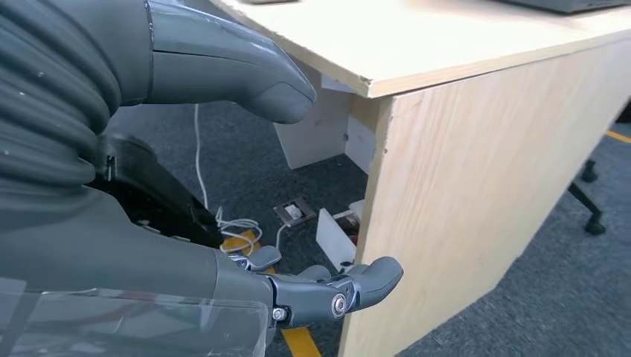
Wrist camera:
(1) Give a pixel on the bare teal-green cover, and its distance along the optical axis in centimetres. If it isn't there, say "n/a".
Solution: n/a
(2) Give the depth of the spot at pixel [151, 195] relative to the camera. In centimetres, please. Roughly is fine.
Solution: 45 centimeters.
